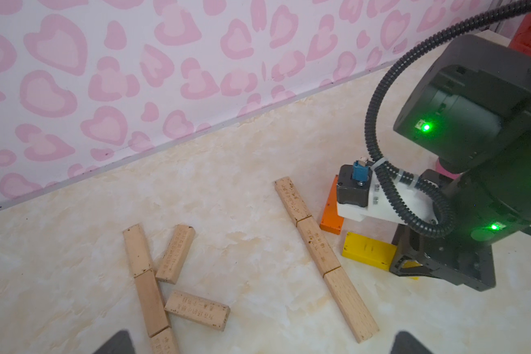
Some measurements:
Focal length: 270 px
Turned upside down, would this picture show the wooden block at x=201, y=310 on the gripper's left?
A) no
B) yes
A

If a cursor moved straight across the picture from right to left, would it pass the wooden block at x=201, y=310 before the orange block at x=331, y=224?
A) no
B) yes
A

